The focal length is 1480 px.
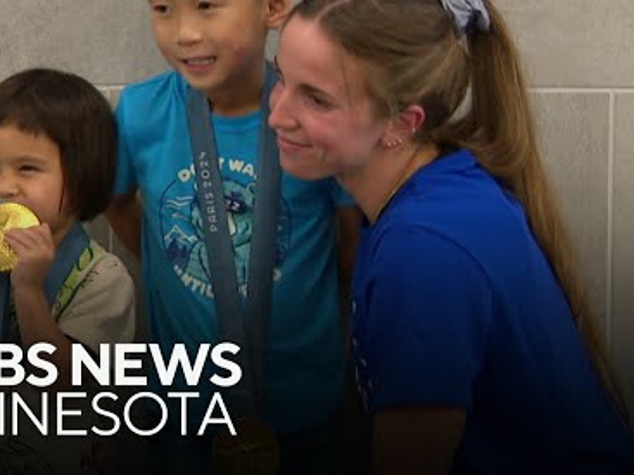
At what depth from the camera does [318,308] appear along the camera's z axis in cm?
163

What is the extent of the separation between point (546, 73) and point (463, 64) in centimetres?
40

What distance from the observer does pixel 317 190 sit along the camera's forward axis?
159cm

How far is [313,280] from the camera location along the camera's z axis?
5.30 feet

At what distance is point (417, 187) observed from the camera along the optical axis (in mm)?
1355

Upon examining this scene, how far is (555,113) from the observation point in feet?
5.86

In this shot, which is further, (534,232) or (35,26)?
(35,26)

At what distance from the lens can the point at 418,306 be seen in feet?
4.18

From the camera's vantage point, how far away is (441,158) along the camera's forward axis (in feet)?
4.57

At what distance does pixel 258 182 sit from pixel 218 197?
5 cm

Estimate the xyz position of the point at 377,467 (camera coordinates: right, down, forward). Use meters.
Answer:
(0.05, 0.20, 1.30)

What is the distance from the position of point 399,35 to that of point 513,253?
22 cm

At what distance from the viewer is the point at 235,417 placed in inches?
62.8

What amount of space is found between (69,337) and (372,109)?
1.47 feet

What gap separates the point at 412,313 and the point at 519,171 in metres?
0.24

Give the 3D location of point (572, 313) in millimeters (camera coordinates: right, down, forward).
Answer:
(253, 75, 1486)

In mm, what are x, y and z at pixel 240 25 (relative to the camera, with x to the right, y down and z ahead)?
(-77, -217, 1502)

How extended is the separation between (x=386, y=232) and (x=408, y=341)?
0.33ft

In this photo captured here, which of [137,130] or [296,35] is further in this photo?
[137,130]

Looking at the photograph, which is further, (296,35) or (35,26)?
(35,26)

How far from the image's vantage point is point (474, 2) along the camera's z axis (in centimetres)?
143
